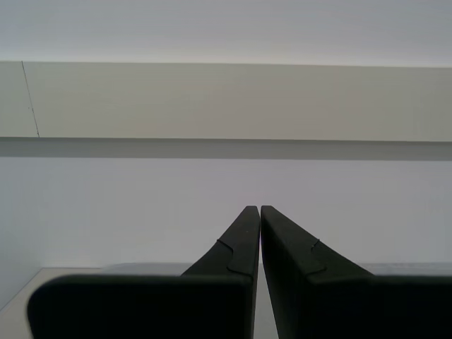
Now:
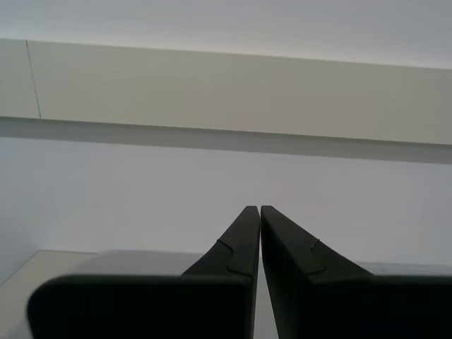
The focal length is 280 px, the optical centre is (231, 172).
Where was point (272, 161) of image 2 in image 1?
[270, 167]
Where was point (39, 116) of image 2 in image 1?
[38, 135]
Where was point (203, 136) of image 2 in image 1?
[200, 146]
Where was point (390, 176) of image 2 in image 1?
[389, 175]
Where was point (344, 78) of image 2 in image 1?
[336, 81]
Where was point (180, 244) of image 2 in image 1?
[183, 254]
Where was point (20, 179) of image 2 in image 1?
[21, 197]
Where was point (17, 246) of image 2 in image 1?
[20, 265]
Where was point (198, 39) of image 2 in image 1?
[190, 51]
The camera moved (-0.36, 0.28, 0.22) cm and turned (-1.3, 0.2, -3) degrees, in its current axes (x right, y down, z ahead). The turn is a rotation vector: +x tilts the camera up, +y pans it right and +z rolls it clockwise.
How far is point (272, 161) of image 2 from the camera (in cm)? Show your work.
In image 1: (270, 167)
Lens distortion: small
Corrected for the turn = (270, 167) rotated by (1.3, -0.2, 3) degrees = (269, 163)
Shift in x = 269 - 272 = -3 px, too small to triangulate
Estimated depth ~ 50.1 cm
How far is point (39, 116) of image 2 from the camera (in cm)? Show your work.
In image 1: (38, 135)
Lens distortion: small
Corrected for the turn = (38, 135) rotated by (1.3, -0.2, 3) degrees = (38, 118)
Shift in y = 118 - 116 = 2 px, too small to triangulate
Estimated depth ~ 43.7 cm
